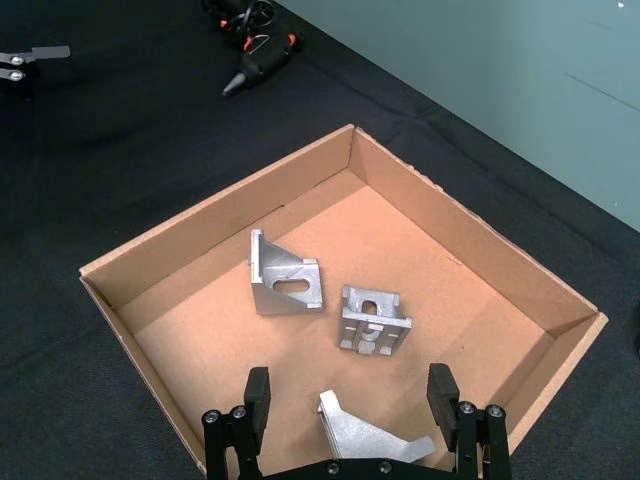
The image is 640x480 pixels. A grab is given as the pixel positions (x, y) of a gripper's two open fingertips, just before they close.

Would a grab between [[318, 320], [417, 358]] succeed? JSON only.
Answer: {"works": true}

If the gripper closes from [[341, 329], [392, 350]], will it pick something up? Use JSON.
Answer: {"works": false, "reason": "too_narrow"}

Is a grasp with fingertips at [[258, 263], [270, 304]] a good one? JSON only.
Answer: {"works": false, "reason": "too_narrow"}

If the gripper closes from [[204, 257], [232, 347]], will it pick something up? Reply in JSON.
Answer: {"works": false, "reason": "misses"}

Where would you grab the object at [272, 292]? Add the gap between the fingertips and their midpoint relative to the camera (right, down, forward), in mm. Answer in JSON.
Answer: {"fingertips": [[275, 333], [276, 233]], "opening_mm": 69, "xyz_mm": [-26, 23, 239]}

